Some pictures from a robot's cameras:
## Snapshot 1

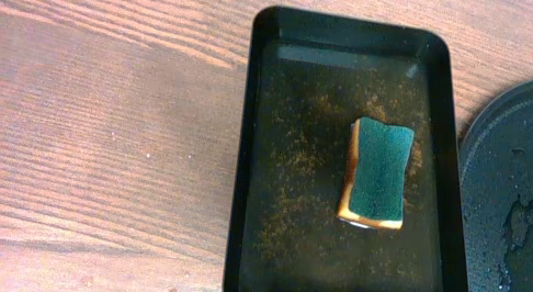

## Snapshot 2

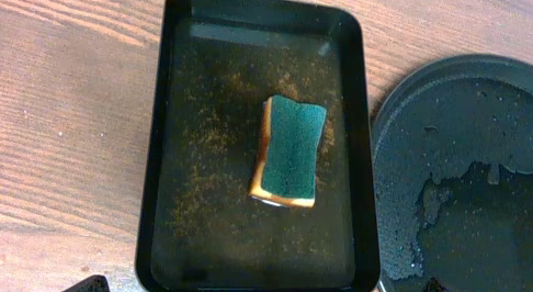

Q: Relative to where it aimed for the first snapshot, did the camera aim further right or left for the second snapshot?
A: right
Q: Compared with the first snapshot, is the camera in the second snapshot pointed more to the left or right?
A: right
